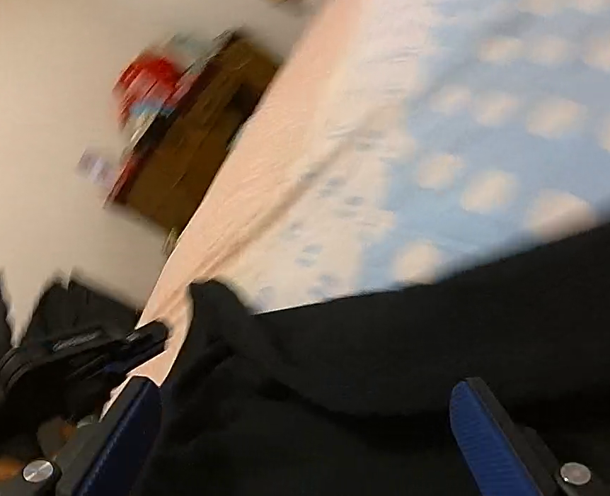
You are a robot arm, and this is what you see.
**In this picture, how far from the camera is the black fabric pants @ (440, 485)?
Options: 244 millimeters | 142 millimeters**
142 millimeters

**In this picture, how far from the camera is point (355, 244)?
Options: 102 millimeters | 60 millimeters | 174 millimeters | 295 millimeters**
295 millimeters

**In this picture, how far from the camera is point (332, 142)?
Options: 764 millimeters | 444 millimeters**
444 millimeters

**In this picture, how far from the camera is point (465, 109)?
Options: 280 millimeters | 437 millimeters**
280 millimeters

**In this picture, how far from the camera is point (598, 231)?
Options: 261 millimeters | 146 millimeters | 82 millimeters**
146 millimeters

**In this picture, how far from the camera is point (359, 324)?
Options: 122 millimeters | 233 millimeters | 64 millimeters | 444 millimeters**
233 millimeters

